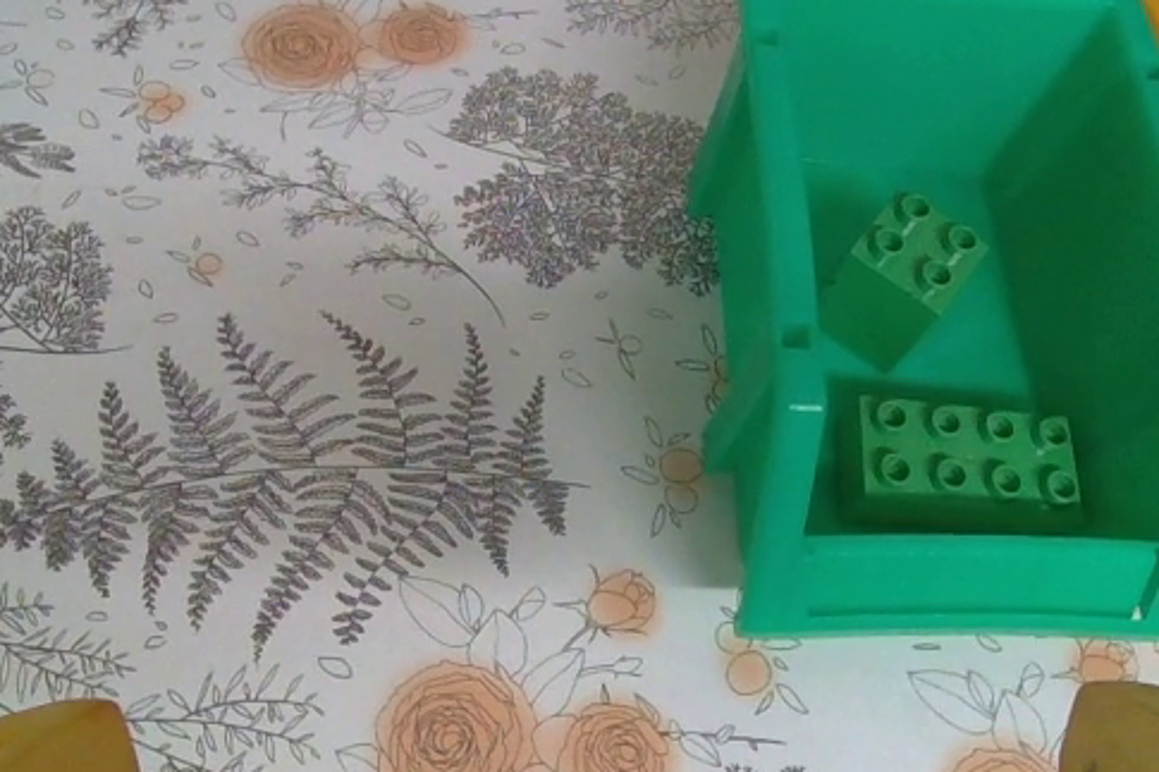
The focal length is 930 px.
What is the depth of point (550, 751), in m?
0.238
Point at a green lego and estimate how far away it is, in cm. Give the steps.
Position in the image: (914, 259)
Endpoints: (847, 348), (944, 218)
Apparent span = √((944 − 847)² + (348 − 218)²) = 162 px
True span ≈ 4.8 cm
Depth = focal length × true span / apparent span = 930 × 4.8 / 162 = 27.6 cm
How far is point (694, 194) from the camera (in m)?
0.301
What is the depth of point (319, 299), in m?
0.285
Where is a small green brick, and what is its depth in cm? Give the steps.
Position in the image: (930, 467)
Endpoints: (843, 459), (1077, 475)
Apparent span = √((1077 − 843)² + (475 − 459)²) = 235 px
True span ≈ 6.5 cm
Depth = focal length × true span / apparent span = 930 × 6.5 / 235 = 25.7 cm
